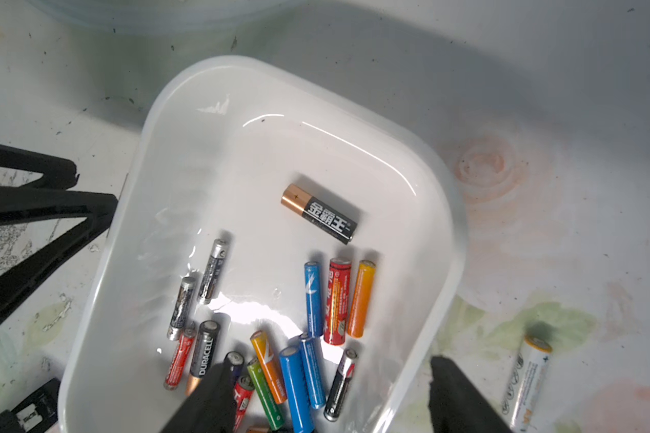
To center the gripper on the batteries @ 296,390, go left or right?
Left, that's it.
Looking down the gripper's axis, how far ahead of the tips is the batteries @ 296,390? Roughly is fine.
Approximately 8 centimetres.
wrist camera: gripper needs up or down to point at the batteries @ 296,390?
Down, in the camera frame.
